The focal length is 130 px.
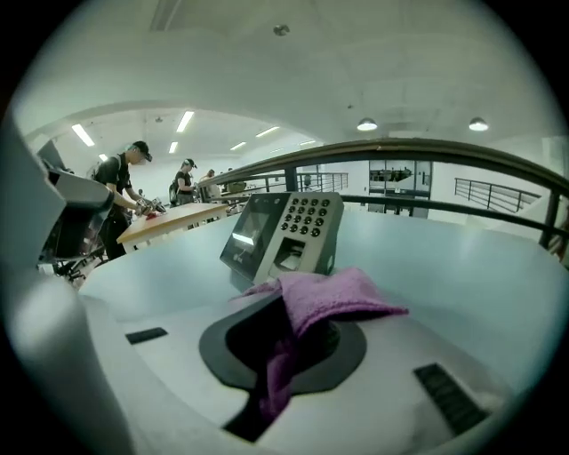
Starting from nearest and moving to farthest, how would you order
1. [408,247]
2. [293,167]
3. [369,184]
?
1. [408,247]
2. [293,167]
3. [369,184]

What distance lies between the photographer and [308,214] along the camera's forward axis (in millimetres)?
139

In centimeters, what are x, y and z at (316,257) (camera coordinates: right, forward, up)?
(2.8, 11.5, -2.8)

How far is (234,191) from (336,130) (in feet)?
14.021

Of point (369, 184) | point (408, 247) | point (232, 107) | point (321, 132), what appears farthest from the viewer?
point (369, 184)

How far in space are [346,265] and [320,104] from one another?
430.7cm

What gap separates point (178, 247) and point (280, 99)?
3.241 metres

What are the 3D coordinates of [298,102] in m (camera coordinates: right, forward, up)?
(0.314, 2.452, 2.834)

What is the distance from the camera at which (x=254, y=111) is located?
201.9 centimetres

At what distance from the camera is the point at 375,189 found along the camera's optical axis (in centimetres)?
582.6

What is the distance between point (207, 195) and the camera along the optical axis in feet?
5.476

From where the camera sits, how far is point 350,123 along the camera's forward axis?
11.775ft

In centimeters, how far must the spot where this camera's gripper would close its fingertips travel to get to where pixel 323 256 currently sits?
5.0

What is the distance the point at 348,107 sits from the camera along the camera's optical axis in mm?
2865

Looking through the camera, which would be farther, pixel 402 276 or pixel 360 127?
pixel 360 127

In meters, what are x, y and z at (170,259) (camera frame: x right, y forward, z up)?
(-0.258, 0.245, -0.078)

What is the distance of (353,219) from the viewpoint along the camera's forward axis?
14.24 inches

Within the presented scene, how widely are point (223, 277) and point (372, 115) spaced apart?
5.217 m

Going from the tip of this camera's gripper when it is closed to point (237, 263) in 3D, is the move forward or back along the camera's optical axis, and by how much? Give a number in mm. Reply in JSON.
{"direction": "forward", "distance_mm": 62}

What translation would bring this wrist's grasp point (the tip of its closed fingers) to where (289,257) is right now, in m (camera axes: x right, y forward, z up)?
(0.012, 0.024, 0.022)

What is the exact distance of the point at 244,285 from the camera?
168 millimetres

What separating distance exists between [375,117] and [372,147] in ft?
15.725

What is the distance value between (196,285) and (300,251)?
0.544ft

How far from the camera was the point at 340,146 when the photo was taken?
0.481m

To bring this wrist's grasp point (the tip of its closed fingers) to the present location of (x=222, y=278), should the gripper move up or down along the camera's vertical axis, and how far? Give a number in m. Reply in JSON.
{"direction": "down", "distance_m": 0.027}

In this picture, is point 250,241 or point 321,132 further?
point 321,132

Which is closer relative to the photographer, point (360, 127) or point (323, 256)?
point (323, 256)
